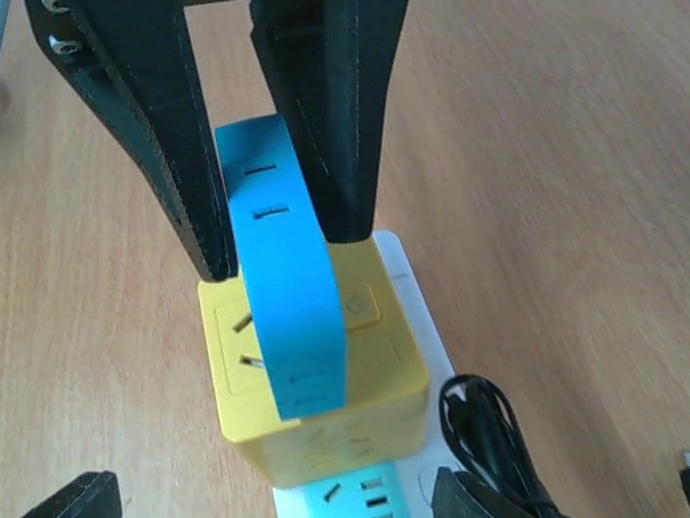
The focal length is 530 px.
With the gripper held still, toward which side of the image should the yellow plug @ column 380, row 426 be moved to come in line with it? Answer in JSON. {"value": "left"}
Considering only the image, should the socket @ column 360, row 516 be slid left or right to align with the gripper? Answer in JSON. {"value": "left"}
To bring the yellow plug over to the socket, does the robot need to move it down or up in the image? Answer in JSON. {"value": "down"}
Can you tell me whether moving the gripper 15 cm forward would bring its fingertips beyond the socket? Answer in JSON. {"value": true}
